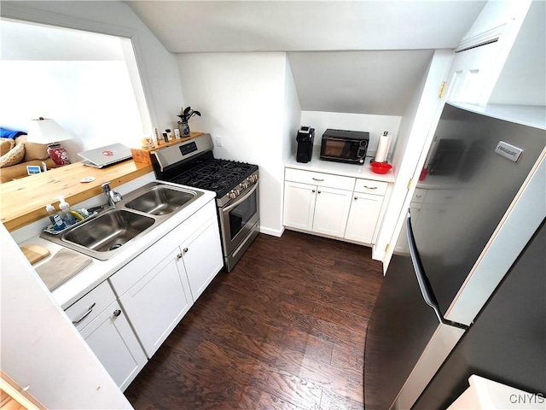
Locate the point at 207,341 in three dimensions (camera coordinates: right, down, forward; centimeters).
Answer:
(-48, 100, 162)

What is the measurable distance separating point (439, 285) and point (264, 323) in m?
1.39

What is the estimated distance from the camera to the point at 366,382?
1.32 metres

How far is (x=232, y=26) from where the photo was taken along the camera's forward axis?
165 centimetres

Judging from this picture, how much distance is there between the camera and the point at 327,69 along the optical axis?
1.92 metres

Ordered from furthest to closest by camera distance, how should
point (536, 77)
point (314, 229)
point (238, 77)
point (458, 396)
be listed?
point (314, 229) > point (238, 77) > point (536, 77) > point (458, 396)

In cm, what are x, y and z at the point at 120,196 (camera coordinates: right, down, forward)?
(-110, -6, 158)

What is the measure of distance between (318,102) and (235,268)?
6.55 feet

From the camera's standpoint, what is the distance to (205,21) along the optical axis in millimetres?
1652

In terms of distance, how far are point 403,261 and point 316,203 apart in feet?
4.63

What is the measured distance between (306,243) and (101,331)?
1970 millimetres

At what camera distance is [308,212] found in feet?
8.20

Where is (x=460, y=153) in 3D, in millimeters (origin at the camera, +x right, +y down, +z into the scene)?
(606, -167, 710)

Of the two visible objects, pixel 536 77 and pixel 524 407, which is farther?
pixel 536 77

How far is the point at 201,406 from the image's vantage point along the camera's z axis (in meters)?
1.30

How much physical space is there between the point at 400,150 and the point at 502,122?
66.1 inches

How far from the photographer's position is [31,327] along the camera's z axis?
19.8 inches

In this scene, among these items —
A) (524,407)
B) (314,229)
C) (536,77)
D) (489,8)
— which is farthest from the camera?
(314,229)

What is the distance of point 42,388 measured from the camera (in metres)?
0.54

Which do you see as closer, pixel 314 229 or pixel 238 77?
pixel 238 77

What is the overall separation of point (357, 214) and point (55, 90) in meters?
4.17

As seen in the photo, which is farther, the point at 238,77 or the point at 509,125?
the point at 238,77

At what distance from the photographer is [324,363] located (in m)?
1.50
